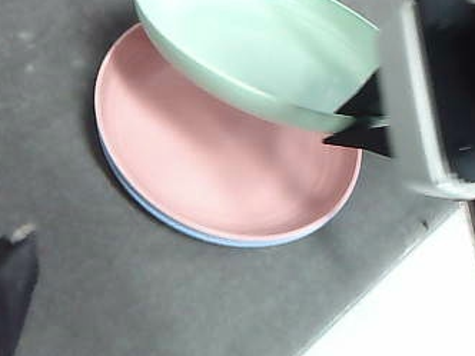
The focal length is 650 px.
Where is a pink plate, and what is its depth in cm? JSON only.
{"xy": [233, 175], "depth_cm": 46.7}
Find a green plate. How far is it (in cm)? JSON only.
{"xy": [259, 39], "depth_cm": 46.4}
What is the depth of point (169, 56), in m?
0.380
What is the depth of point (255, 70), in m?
0.434
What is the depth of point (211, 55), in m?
0.426
